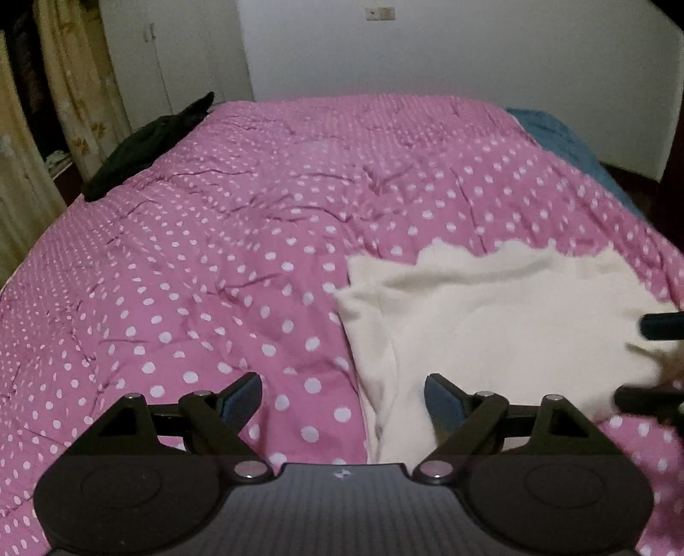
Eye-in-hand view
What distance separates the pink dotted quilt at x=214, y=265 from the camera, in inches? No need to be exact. 12 inches
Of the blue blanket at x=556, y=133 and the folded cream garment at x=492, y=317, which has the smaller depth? the folded cream garment
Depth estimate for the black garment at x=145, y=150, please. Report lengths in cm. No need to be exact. 78 centimeters
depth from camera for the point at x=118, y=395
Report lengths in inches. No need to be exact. 6 inches
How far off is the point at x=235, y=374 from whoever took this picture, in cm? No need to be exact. 19 centimeters
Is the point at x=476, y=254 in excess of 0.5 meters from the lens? no
